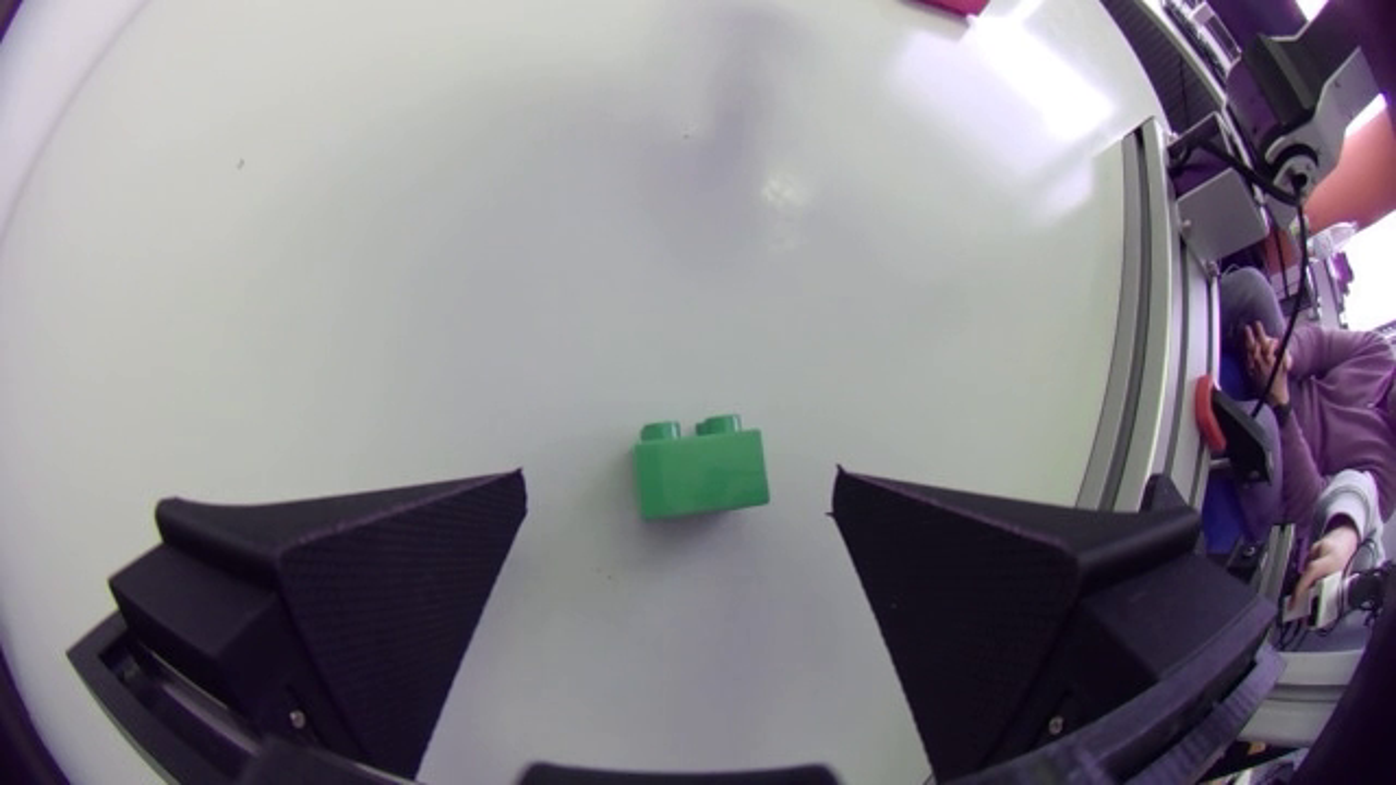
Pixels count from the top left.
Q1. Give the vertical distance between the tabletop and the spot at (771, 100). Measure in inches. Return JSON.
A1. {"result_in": 0.0}

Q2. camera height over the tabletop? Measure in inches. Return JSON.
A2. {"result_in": 5.9}

